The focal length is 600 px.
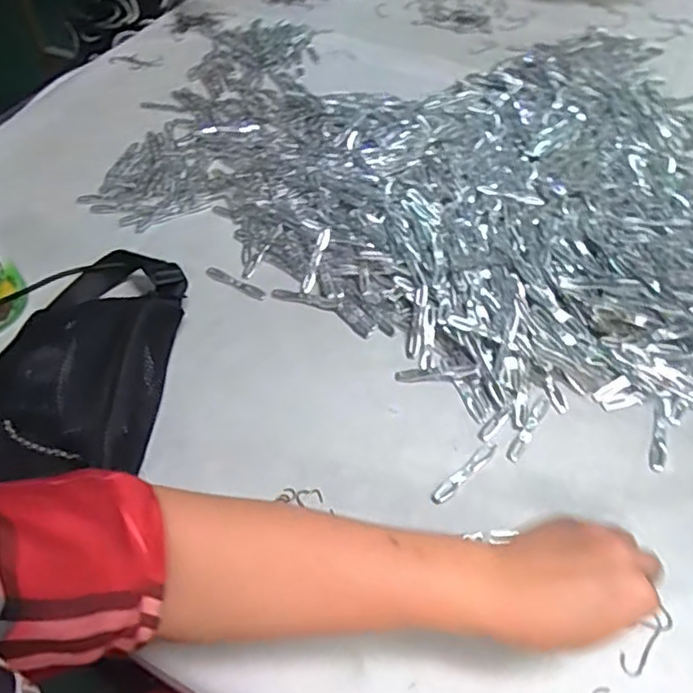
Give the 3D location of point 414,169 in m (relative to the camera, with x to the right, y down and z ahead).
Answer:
(0.074, -0.193, 0.654)

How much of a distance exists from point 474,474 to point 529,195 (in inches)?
12.67

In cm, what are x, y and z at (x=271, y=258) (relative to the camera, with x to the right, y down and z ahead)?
(-7.5, -8.8, 60.2)

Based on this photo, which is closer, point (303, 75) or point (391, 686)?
point (391, 686)

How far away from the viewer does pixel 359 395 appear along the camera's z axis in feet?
1.66

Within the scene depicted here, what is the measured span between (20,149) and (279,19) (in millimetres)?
424

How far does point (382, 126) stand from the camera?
72.8cm

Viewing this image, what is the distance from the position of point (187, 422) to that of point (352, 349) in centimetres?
15.6

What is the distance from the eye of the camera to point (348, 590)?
0.32m

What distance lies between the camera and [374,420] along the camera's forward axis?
490mm

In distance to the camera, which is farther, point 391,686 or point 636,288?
point 636,288

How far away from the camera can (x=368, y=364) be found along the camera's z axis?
0.53 meters

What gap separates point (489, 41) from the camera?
2.930 ft

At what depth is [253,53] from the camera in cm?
85.0

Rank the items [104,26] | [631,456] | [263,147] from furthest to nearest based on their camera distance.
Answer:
1. [104,26]
2. [263,147]
3. [631,456]

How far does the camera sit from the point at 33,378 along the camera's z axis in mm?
435

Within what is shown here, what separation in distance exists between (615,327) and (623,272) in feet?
0.22

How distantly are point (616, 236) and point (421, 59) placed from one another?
430 millimetres

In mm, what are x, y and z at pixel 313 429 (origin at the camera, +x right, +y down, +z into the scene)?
(-27, 67, 485)

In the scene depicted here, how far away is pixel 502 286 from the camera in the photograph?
541mm

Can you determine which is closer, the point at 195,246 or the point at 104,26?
the point at 195,246

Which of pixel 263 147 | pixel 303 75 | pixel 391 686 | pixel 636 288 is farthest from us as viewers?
pixel 303 75

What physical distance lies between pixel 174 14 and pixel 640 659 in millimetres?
1019
